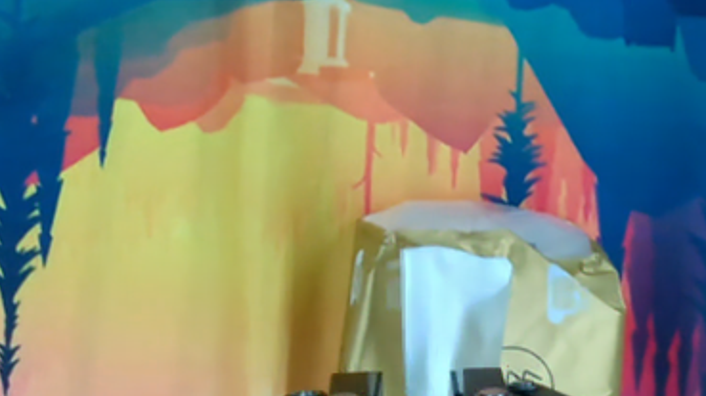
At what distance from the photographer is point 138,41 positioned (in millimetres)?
334

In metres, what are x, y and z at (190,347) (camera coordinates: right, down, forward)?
(-0.063, 0.058, 0.345)

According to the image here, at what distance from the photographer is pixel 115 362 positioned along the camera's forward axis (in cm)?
34.7

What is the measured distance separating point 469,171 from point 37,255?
0.556 feet

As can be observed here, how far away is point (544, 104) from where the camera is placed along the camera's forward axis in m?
0.34

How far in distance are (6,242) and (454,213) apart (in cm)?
17.2

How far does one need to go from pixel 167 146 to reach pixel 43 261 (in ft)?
0.21

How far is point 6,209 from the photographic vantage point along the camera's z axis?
34.2cm

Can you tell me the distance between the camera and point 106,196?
0.34 meters

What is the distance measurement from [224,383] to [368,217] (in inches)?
3.43

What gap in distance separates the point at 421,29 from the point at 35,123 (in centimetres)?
15.1

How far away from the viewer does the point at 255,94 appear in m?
0.33

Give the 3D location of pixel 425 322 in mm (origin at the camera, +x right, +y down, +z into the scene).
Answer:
(24, 42, 291)

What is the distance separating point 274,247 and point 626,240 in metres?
0.14

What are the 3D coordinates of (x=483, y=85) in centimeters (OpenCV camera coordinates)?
(5.1, -4.4, 33.6)

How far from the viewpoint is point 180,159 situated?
338 mm

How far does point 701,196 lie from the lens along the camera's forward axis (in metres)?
0.34

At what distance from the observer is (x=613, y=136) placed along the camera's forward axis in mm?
336
